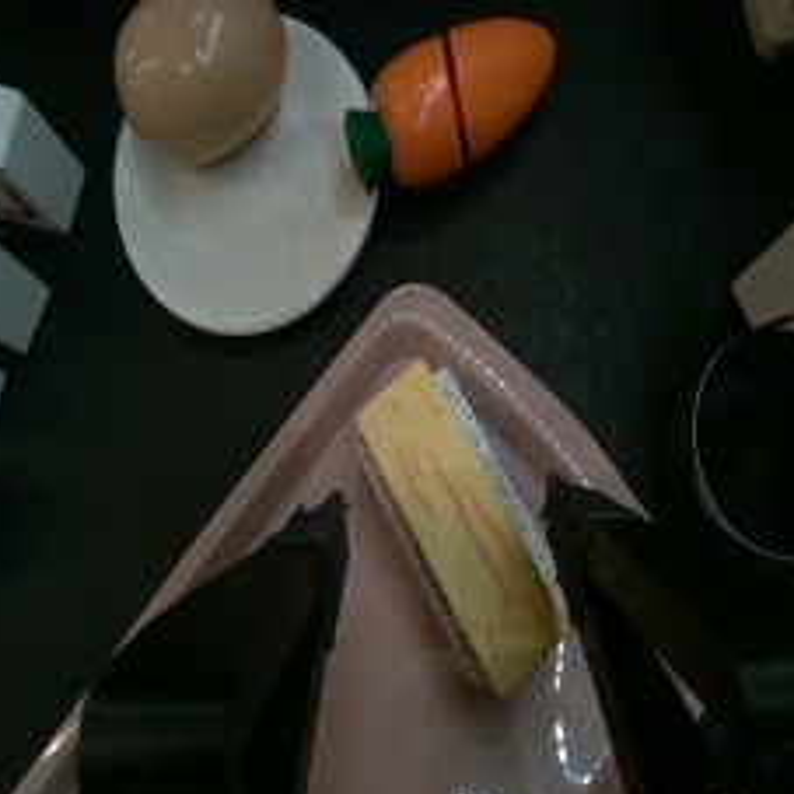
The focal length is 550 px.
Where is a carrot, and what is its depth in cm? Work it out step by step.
Pixel: (459, 89)
Endpoints: (390, 132), (553, 51)
Apparent span = √((553 − 390)² + (132 − 51)²) = 182 px
True span ≈ 6.8 cm
Depth = focal length × true span ÷ apparent span = 550 × 6.8 ÷ 182 = 20.5 cm
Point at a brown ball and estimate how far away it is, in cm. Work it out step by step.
Pixel: (197, 71)
Endpoints: (117, 83), (278, 83)
Apparent span = 278 − 117 = 161 px
True span ≈ 5.2 cm
Depth = focal length × true span ÷ apparent span = 550 × 5.2 ÷ 161 = 17.8 cm
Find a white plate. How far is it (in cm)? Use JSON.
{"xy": [232, 229], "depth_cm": 20.9}
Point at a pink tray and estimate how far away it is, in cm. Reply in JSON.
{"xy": [379, 757], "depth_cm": 18.6}
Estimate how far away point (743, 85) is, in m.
0.223
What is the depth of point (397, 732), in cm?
18.8
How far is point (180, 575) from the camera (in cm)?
18.2
